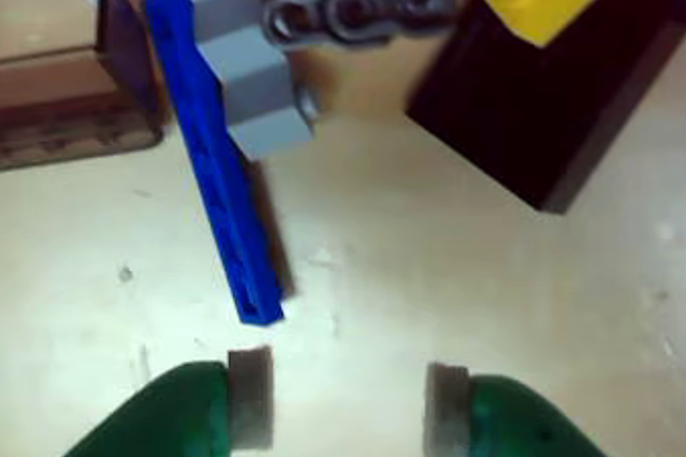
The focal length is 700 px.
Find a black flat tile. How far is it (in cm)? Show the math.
Position in the image: (553, 83)
Endpoints: (467, 3), (631, 116)
Size in pixels = √((631 − 467)² + (116 − 3)²) = 199 px
Physical size ≈ 3.9 cm
Depth = focal length × physical size ÷ size in pixels = 700 × 3.9 ÷ 199 = 13.7 cm
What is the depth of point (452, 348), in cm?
16.6
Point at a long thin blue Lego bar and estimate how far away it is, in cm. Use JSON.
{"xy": [217, 176], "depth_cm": 15.0}
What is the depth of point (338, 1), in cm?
13.5
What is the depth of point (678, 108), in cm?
14.6
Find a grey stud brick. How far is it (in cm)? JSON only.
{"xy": [237, 45], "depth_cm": 14.1}
